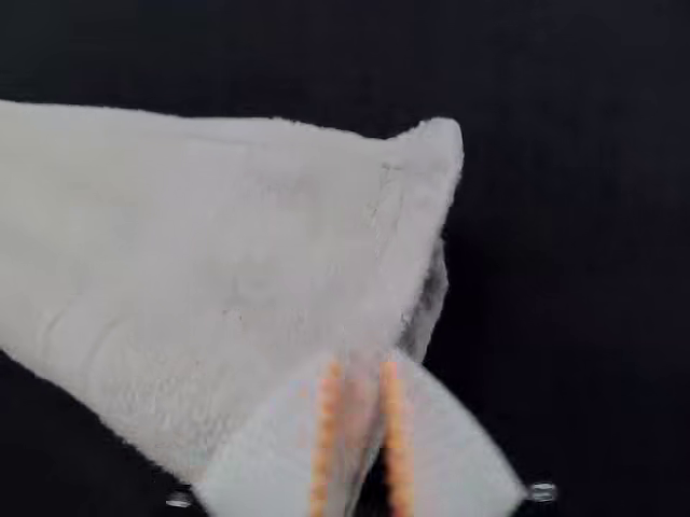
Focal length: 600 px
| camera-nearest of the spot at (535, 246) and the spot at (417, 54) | the spot at (535, 246) |
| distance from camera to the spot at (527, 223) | 15.0 centimeters |
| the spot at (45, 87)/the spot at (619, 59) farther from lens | the spot at (45, 87) |
